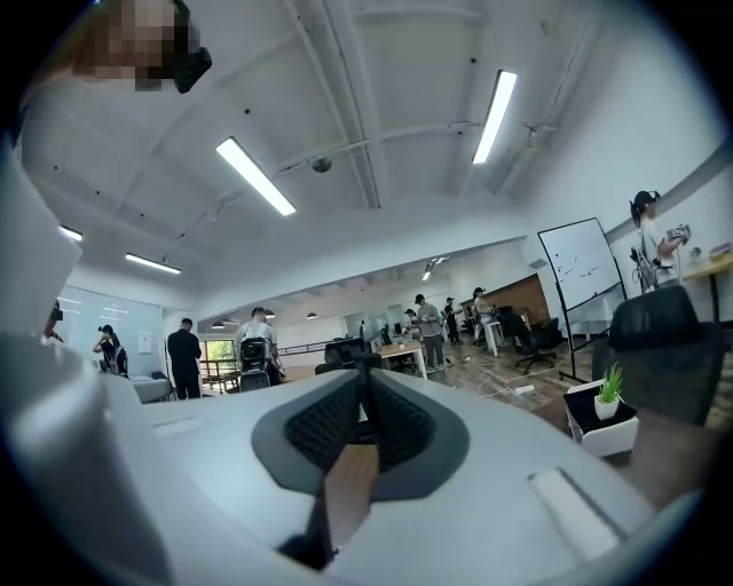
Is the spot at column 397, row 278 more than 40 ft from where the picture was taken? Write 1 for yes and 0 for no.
0
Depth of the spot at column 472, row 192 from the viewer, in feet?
9.3
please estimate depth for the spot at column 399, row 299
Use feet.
17.0
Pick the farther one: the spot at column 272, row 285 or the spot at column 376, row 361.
spot at column 272, row 285
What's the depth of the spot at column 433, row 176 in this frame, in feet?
8.8
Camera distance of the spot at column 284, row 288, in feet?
10.5
